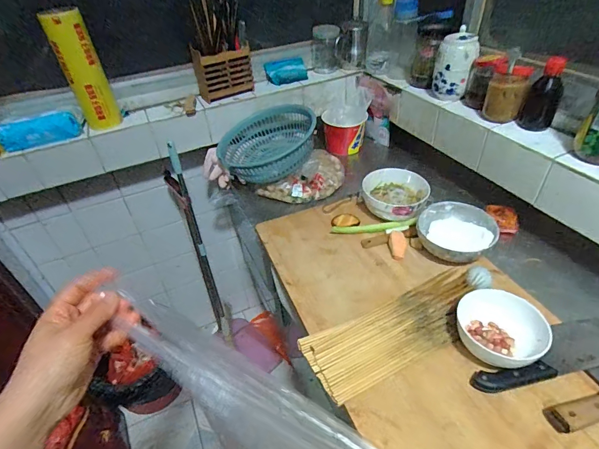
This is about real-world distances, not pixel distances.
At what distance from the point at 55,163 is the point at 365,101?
34.59 inches

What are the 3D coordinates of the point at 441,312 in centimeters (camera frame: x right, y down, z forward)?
(24.5, 15.1, 62.3)

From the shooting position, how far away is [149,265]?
1345 millimetres

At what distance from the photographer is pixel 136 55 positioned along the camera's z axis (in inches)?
38.51

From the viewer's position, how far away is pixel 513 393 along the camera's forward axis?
0.54 m

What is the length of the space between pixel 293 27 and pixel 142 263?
3.258 feet

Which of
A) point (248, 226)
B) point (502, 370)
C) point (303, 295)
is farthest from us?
point (248, 226)

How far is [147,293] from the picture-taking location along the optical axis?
140.6cm

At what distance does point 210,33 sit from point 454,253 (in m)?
0.80

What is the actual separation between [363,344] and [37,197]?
0.97m

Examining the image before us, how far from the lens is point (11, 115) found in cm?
92.3

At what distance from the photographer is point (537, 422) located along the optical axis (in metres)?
0.51

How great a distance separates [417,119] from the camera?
1.01m

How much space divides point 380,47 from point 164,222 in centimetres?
92.4

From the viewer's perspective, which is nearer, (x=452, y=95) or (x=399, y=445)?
(x=399, y=445)

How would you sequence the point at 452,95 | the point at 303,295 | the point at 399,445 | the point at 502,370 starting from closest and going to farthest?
the point at 399,445 < the point at 502,370 < the point at 303,295 < the point at 452,95

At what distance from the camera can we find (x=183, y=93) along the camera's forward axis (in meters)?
1.06

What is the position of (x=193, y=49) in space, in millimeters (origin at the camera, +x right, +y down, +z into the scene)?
(-284, -466, 948)

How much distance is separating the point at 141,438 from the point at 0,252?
79.5 cm

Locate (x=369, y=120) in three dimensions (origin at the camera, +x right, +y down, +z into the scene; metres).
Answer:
(0.232, -0.342, 1.184)

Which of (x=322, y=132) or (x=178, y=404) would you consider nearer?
(x=322, y=132)

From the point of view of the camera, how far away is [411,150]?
1102mm

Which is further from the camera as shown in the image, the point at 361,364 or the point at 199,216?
the point at 199,216
